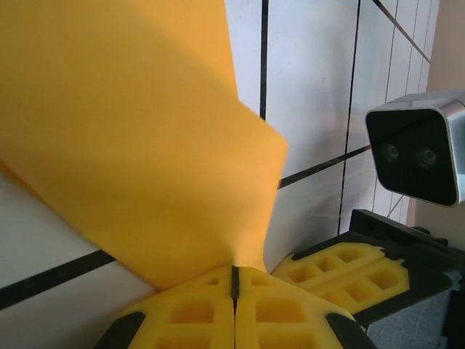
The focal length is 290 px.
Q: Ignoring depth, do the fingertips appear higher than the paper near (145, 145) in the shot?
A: no
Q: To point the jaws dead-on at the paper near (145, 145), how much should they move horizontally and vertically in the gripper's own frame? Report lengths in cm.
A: left: 1.9 centimeters, up: 5.1 centimeters
